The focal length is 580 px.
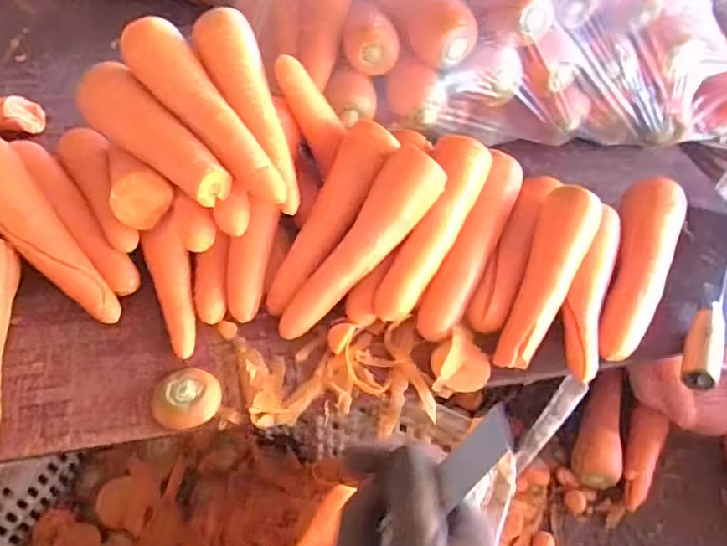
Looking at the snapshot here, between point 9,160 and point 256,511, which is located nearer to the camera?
point 9,160

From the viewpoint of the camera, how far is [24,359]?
498 mm

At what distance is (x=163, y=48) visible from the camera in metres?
0.509

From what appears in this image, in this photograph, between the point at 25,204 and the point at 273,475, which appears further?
the point at 273,475

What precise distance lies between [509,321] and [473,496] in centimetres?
16.0

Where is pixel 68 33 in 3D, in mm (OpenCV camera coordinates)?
(-428, -347, 838)

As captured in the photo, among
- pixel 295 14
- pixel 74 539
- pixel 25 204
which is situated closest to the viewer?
pixel 25 204

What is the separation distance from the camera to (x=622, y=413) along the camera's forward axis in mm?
868

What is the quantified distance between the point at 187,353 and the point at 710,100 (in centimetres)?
61.5

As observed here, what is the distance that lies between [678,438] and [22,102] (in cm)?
99.0

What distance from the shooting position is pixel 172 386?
0.478 meters

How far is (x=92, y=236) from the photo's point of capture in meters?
0.532

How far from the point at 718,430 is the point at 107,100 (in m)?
0.856

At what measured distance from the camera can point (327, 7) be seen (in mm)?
604

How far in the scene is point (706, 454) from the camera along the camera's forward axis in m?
0.847

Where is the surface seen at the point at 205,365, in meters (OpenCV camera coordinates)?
(-0.141, 0.082, 0.515)

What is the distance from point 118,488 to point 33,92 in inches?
20.56

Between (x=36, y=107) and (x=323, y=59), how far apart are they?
36.5 centimetres

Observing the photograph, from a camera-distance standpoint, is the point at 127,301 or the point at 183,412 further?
the point at 127,301

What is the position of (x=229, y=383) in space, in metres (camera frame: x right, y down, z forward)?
(-0.116, 0.096, 0.503)

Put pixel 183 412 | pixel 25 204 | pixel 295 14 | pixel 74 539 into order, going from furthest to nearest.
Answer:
pixel 74 539, pixel 295 14, pixel 25 204, pixel 183 412

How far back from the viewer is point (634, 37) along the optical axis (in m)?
0.618

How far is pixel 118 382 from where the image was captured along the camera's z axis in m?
0.496
